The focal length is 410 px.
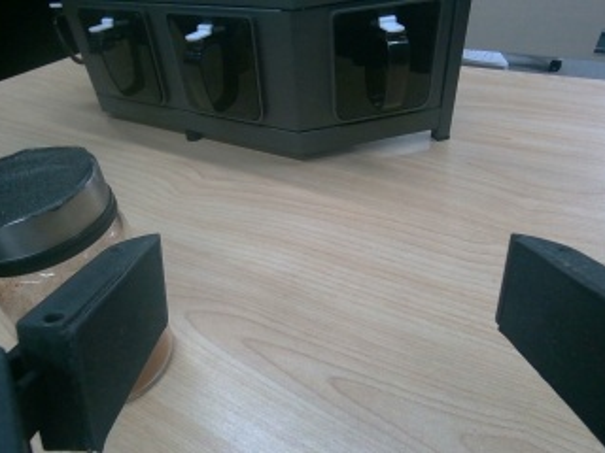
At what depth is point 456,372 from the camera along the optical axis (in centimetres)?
18.5

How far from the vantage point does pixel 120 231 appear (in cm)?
15.5

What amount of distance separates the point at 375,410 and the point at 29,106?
539 millimetres

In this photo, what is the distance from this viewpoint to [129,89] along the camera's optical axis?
0.381 meters

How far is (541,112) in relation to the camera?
1.288 feet

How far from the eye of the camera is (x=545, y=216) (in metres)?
0.270

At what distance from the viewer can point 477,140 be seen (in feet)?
1.173

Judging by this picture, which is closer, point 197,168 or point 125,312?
point 125,312

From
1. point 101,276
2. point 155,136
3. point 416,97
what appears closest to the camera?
point 101,276

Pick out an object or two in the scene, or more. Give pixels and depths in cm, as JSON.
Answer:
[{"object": "black-lidded jar", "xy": [29, 234], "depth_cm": 12.6}]

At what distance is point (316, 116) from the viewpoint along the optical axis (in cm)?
31.5

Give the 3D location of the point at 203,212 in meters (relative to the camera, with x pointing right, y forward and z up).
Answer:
(-0.072, 0.296, 0.010)

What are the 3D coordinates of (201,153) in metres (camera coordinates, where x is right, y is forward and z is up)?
(-0.091, 0.367, 0.065)

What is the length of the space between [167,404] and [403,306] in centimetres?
12.4

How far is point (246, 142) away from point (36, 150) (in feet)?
0.714

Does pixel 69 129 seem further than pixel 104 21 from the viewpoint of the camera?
Yes

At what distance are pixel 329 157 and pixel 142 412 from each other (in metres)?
0.240

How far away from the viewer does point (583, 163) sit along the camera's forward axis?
0.318 meters
